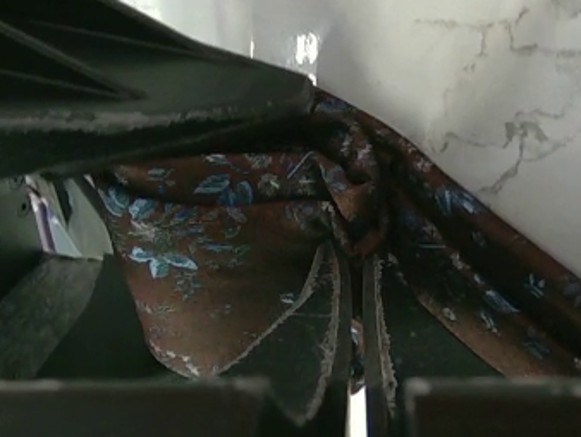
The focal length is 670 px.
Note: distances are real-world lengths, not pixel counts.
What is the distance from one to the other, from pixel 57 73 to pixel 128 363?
0.077 metres

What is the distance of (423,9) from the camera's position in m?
0.116

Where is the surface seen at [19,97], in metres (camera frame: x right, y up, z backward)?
(-0.051, 0.023, -0.132)

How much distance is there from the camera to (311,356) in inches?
3.42

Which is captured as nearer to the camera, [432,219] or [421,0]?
[421,0]

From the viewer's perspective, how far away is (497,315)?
0.128 metres

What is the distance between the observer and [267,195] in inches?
5.63

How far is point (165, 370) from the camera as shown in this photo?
0.179m

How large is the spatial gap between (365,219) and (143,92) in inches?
2.00

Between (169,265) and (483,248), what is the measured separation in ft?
0.229

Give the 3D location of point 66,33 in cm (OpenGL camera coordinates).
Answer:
(-4.9, 4.1, -15.1)

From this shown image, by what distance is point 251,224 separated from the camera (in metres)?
0.143

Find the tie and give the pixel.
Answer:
(220, 248)

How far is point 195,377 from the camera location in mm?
174

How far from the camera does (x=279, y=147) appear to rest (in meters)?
0.147

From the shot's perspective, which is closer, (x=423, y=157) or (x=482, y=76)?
(x=482, y=76)

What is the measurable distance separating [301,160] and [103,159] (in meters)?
0.039

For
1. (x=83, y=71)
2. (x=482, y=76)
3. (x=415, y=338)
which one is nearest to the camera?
(x=415, y=338)
